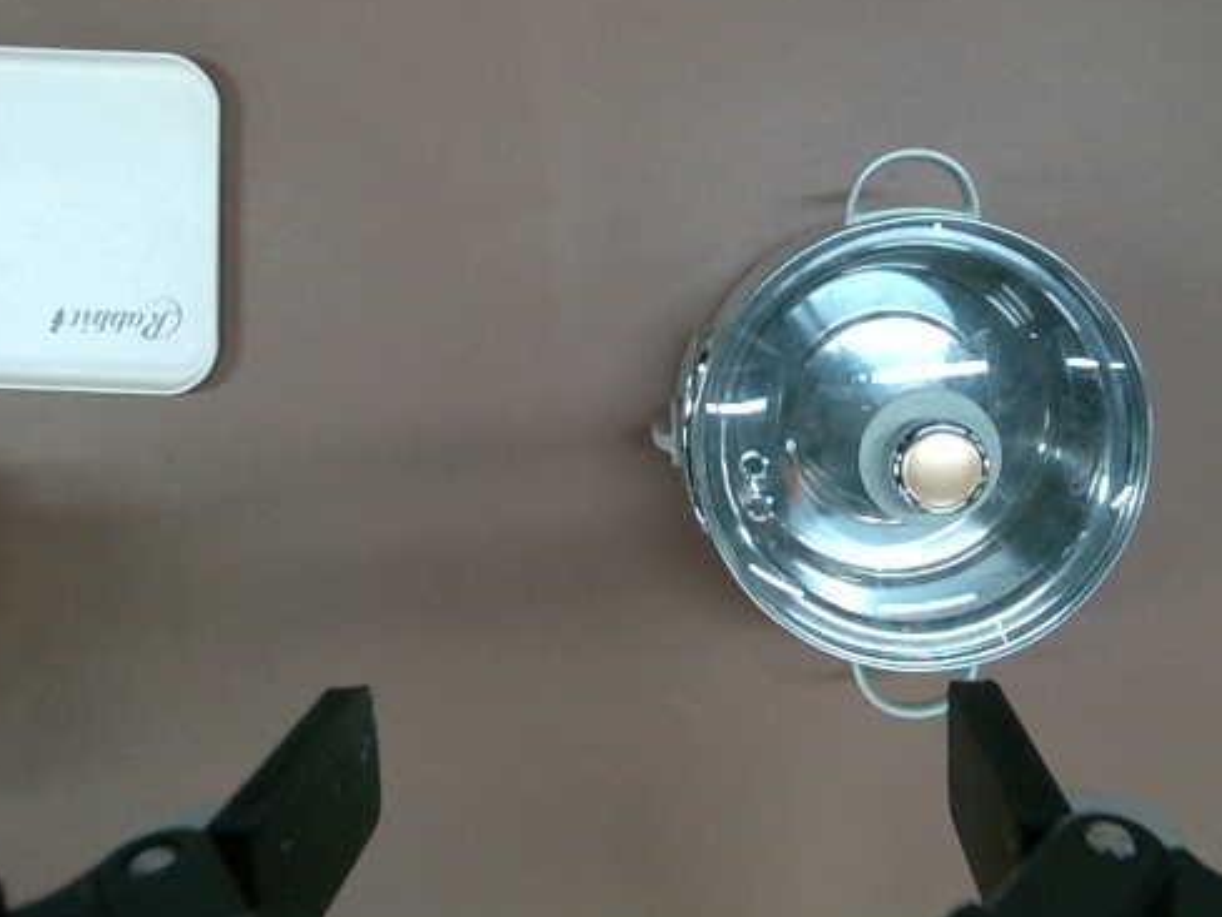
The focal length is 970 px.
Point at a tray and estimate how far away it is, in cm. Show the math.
Pixel: (66, 219)
Endpoints: (67, 388), (72, 50)
Size in the image = √((72 − 67)² + (388 − 50)²) = 338 px
Physical size ≈ 22.0 cm
Depth = focal length × physical size ÷ size in the image = 970 × 22.0 ÷ 338 = 63.1 cm
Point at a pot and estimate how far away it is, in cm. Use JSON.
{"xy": [917, 472], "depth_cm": 46.6}
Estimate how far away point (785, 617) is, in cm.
52.1
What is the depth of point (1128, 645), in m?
0.66
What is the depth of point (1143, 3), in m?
0.62
